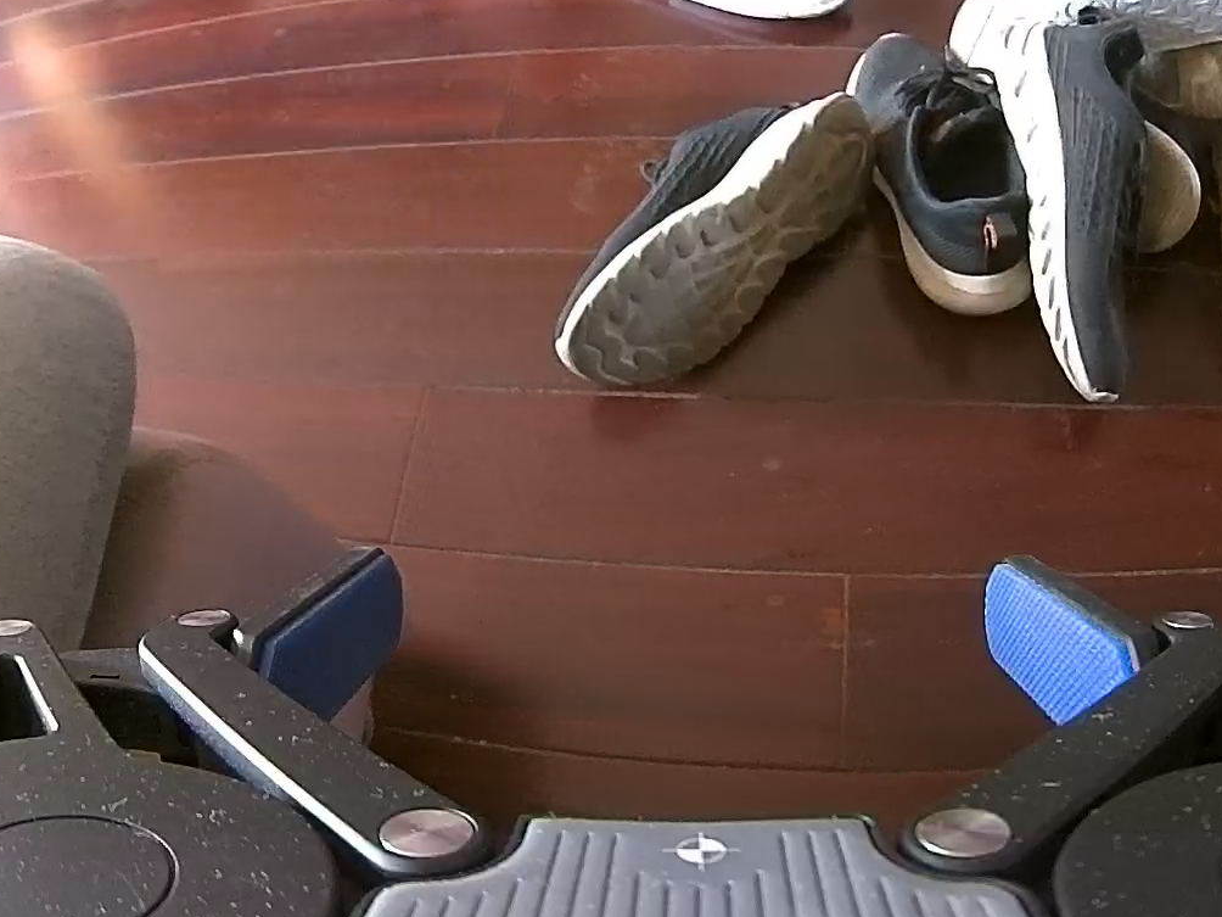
- If this photo were mirrored horizontally, which would appear on the right, the dark grey sneaker @ 1077,128 or the black knit sneaker @ 746,188?
- the black knit sneaker
- After turning the image 90 degrees clockwise, is the black knit sneaker @ 746,188 below or above the dark grey sneaker @ 1077,128?
- above
